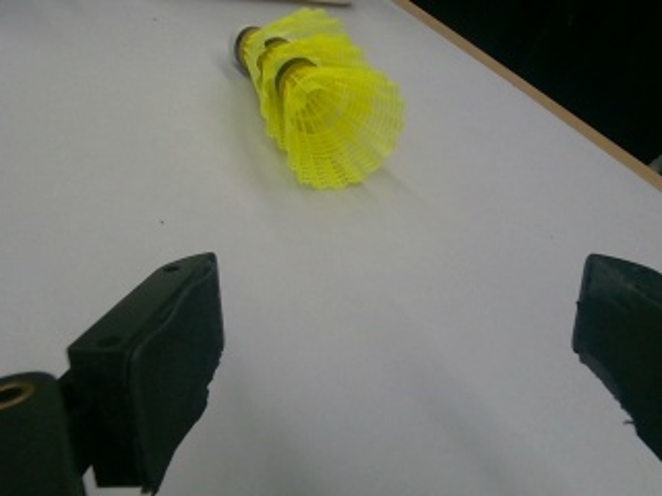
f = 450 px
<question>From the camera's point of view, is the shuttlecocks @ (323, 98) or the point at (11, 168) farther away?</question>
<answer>The shuttlecocks @ (323, 98).</answer>
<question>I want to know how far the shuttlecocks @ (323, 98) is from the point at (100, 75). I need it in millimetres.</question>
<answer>~121 mm.</answer>
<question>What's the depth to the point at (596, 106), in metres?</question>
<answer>~1.449 m.</answer>
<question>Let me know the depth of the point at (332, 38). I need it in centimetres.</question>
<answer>~22.9 cm.</answer>
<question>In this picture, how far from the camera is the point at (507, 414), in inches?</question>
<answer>~6.7 in.</answer>
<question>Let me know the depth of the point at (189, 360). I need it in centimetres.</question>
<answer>~8.2 cm.</answer>
